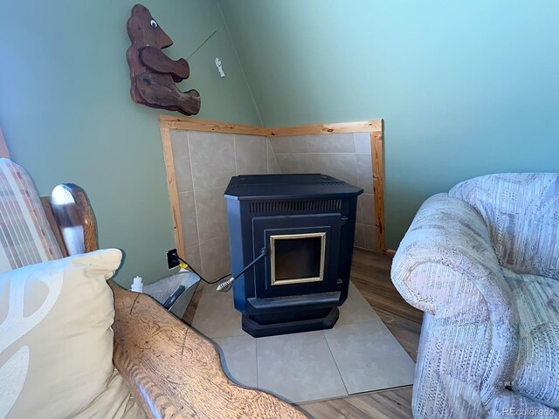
depth of the black pellet stove at [290, 249] (meters):
1.46
viewer distance to the sofa armrest at [459, 291] (meters):
0.94
3D dist the black pellet stove at [290, 249] to the sofa armrest at [459, 291] (meters):
0.71
the tile hearth pad at [307, 353] depth (from camera) (meters):
1.46
distance between the spot at [472, 282] and the tile hearth pad at [307, 353] (meters):
0.82
the spot at [317, 74] z-depth (meters):
1.79
camera-to-spot at [515, 115] distance (meters):
1.39
the spot at [472, 282] camera distance (meters):
0.93
